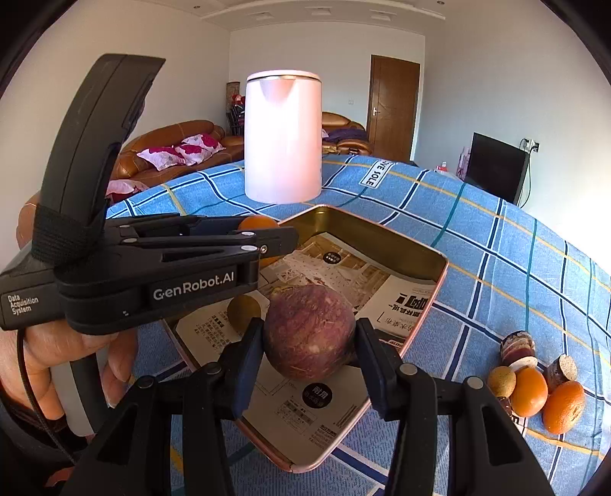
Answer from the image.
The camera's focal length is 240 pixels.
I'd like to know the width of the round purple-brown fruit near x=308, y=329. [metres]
0.042 m
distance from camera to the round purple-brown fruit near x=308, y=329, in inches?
3.8 in
